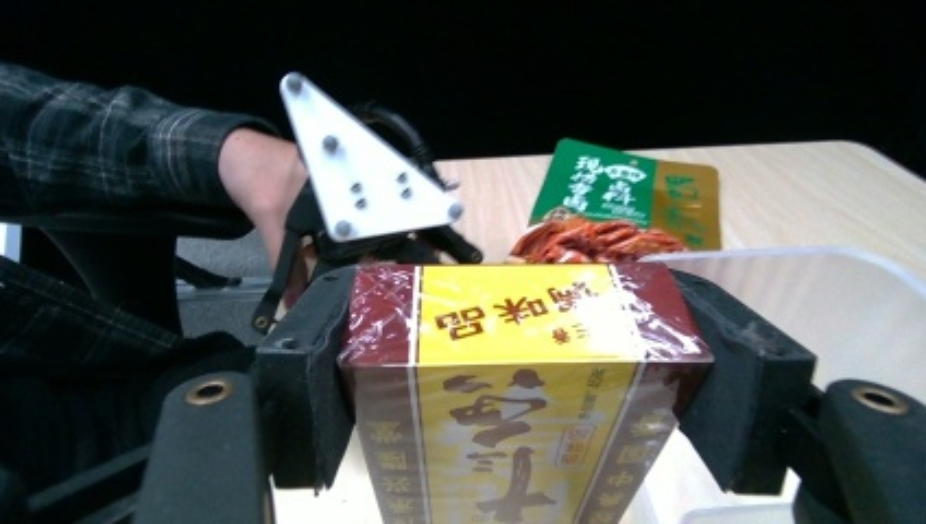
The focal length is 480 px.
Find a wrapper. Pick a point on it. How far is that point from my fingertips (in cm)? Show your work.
Where the fingertips would meet: pixel (500, 289), depth ≈ 11.2 cm
Wrapper: pixel (525, 367), depth ≈ 7.7 cm
Ahead = object depth - fingertip depth = 7.7 - 11.2 = -3.5 cm
Right of the fingertips ≈ 0.1 cm
Down from the fingertips ≈ 1.1 cm
Distance = √(ahead² + right² + down²) = √((-3.5)² + 0.1² + 1.1²) = 3.7 cm
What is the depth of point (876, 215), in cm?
42.2
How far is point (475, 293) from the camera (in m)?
0.087
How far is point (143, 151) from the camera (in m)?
0.323
